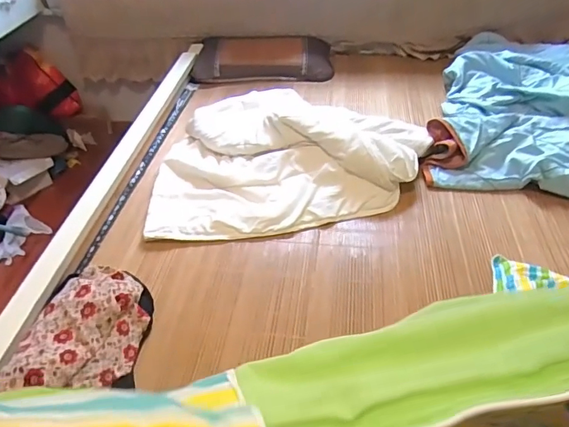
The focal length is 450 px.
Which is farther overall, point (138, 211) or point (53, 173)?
point (53, 173)

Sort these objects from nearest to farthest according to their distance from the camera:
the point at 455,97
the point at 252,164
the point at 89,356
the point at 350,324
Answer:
the point at 89,356 → the point at 350,324 → the point at 252,164 → the point at 455,97

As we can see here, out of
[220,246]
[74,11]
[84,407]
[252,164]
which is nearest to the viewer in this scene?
[84,407]

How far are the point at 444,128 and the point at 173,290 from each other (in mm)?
815

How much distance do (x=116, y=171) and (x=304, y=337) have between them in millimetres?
649

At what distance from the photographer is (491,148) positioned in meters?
1.181

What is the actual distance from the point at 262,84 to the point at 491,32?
88.3 centimetres

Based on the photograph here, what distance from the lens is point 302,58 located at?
5.193 feet

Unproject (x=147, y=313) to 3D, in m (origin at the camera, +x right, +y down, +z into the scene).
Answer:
(-0.262, 0.191, 0.850)

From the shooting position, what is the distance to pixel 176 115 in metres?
1.479

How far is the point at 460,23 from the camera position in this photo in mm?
1656

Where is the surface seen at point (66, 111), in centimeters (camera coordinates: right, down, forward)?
(-97.2, -45.5, 198.0)

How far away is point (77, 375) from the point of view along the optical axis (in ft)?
2.392

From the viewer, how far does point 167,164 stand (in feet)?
3.949

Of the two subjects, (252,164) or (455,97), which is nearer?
(252,164)

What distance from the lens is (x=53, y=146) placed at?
1.985 m

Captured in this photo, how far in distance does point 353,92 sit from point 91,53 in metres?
1.155

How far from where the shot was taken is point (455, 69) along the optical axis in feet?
4.856

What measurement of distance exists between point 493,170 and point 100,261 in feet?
3.210

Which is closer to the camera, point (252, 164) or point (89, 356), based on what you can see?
point (89, 356)

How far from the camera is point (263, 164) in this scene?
115.1 centimetres

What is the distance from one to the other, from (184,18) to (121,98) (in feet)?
1.639

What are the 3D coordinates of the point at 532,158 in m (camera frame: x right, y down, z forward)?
(0.616, -0.137, 1.114)
